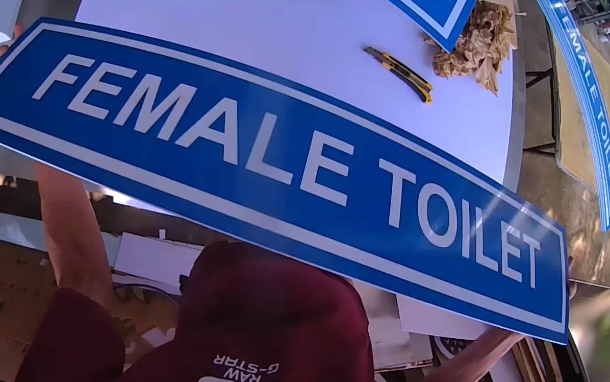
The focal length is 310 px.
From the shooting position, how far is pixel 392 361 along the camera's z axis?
1185 millimetres

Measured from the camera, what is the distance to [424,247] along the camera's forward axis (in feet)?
1.02

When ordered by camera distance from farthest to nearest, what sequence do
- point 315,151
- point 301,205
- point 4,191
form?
1. point 4,191
2. point 315,151
3. point 301,205

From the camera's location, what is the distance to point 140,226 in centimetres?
127.0

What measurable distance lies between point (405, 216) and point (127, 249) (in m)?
1.32

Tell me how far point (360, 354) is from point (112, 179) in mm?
324

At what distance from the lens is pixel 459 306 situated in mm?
293

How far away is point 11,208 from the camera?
115.5 centimetres

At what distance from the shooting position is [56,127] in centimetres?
23.0

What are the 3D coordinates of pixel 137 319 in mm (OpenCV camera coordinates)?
(-655, 514, 1047)

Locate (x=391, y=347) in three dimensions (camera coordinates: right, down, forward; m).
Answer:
(0.414, 0.659, 1.227)

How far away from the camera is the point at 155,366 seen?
0.722 feet

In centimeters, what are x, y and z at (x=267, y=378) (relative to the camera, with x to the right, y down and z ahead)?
(-2.5, 16.1, 23.5)

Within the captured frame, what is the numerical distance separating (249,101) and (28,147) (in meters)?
0.23

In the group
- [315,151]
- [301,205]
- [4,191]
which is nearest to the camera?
[301,205]

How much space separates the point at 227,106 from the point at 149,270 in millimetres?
1206

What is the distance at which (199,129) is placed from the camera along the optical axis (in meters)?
0.28

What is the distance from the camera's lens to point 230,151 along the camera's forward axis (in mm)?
285

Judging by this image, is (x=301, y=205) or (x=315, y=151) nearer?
(x=301, y=205)

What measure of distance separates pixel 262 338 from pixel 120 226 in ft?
4.02

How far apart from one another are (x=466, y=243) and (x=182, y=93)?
356mm
